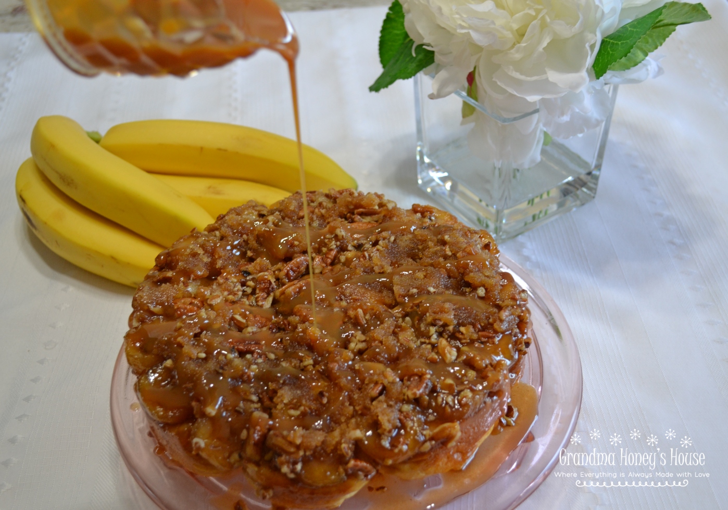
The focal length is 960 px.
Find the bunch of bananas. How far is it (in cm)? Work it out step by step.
Position in the image: (152, 186)
Edge pixels: (18, 203), (333, 162)
Size in the image = √((333 - 18)² + (203 - 162)²) = 318 px
Actual size ≈ 22.4 cm
Depth = focal length · actual size / size in the image = 960 · 22.4 / 318 = 67.6 cm
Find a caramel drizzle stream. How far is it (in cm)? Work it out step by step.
Position in the image: (303, 180)
Edge pixels: (287, 58), (314, 326)
Size in the image = √((314 - 287)² + (326 - 58)²) = 269 px
Actual size ≈ 14.5 cm
Depth = focal length · actual size / size in the image = 960 · 14.5 / 269 = 51.7 cm
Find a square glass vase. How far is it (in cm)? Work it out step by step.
Position in the image: (501, 182)
Edge pixels: (417, 148), (594, 190)
Size in the image = √((594 - 417)² + (190 - 148)²) = 182 px
Actual size ≈ 13.6 cm
Depth = focal length · actual size / size in the image = 960 · 13.6 / 182 = 71.7 cm
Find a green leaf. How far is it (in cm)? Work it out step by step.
Position in the image: (403, 65)
Edge pixels: (369, 89), (430, 49)
Size in the image = √((430 - 369)² + (89 - 49)²) = 73 px
Actual size ≈ 5.1 cm
Depth = focal length · actual size / size in the image = 960 · 5.1 / 73 = 67.1 cm
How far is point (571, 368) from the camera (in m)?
0.58
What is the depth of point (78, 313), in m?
0.67
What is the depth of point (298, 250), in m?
0.58
